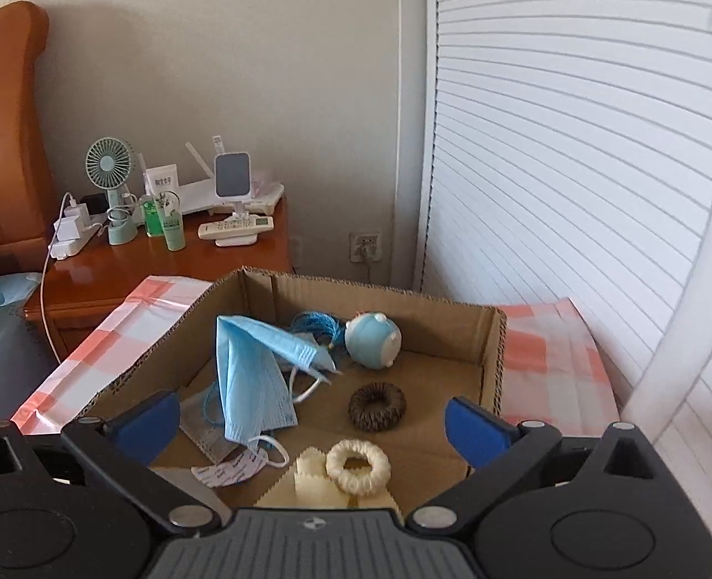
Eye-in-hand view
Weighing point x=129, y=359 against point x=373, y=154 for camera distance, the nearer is point x=129, y=359.
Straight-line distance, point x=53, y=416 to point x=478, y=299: 68.4 cm.
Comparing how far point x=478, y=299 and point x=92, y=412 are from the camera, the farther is point x=478, y=299.
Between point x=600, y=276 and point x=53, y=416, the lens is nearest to point x=53, y=416.
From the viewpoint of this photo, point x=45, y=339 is 56.3 cm away.
